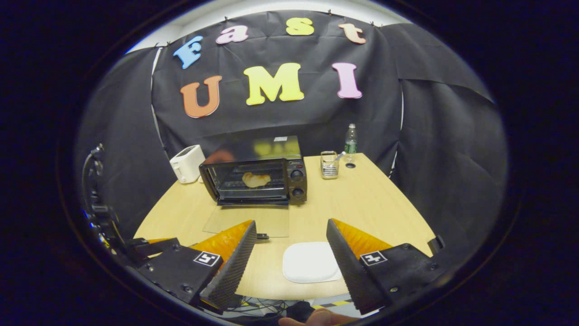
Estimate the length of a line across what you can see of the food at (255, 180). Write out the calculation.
True size ≈ 10.3 cm
Endpoints: (241, 178), (268, 182)
Size in the image = sqrt((268 - 241)^2 + (182 - 178)^2) = 27 px
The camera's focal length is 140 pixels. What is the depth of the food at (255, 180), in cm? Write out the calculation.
Depth = focal length * true size / size in the image = 140 * 10.3 / 27 = 53.4 cm
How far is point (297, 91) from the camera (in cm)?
78.5
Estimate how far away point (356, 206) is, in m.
0.447
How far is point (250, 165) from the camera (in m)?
0.428
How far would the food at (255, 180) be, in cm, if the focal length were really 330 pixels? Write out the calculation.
Depth = focal length * true size / size in the image = 330 * 10.3 / 27 = 125.9 cm
